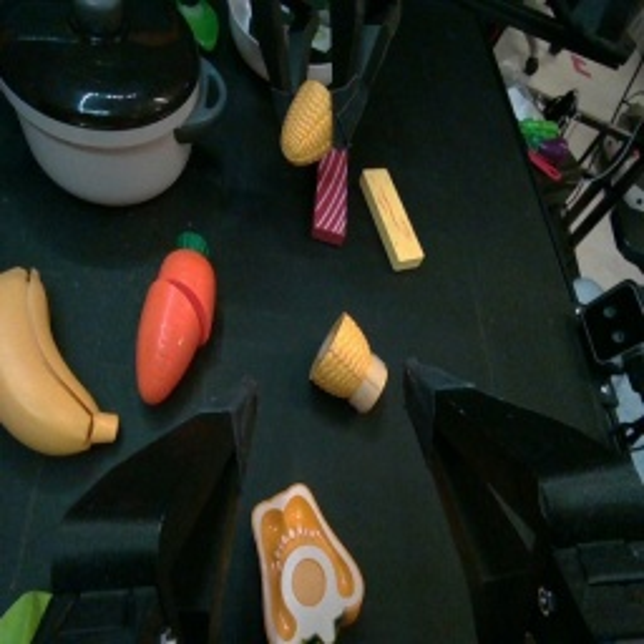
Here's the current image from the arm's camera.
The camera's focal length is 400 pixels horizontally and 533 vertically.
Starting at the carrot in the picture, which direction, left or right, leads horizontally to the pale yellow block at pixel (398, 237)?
right
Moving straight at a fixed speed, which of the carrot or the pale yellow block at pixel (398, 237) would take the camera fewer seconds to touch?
the carrot
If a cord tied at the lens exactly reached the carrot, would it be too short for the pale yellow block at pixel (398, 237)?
yes
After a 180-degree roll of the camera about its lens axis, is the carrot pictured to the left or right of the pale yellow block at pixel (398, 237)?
right
